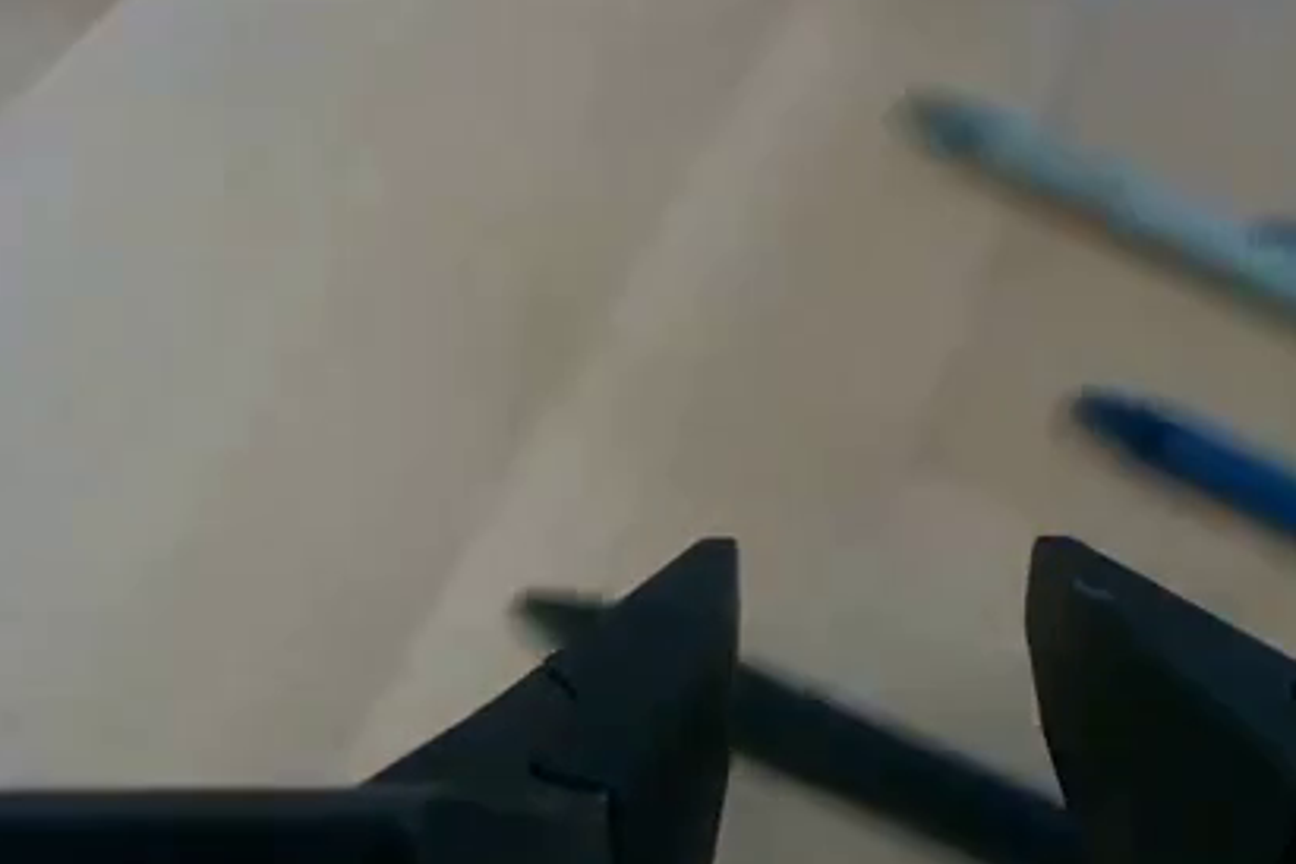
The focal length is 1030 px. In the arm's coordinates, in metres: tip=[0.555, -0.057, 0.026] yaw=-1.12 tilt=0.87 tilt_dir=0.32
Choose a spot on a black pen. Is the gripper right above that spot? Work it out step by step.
Black pen: pixel (856, 752)
Going straight down, the gripper lands at: (842, 658)
Offset right in the picture ≈ 0.001 m
Offset up in the picture ≈ -0.012 m
Picture right, in the arm's axes = (cos(yaw), sin(yaw)) = (cos(-1.12), sin(-1.12)) = (0.436, -0.900)
Picture up, in the arm's axes = (-sin(yaw), cos(yaw)) = (0.900, 0.436)
Move = offset right * picture right + offset up * picture up = 0.001 * (0.436, -0.900) + (-0.012) * (0.900, 0.436) = (-0.010, -0.006) m
Target = tip + move = (0.555, -0.057) + (-0.010, -0.006) = (0.545, -0.063) m
Distance to move = sqrt((-0.010)^2 + (-0.006)^2) = 0.012 m
Lined up (within 0.02 m)? 0.012 < 0.02, so yes
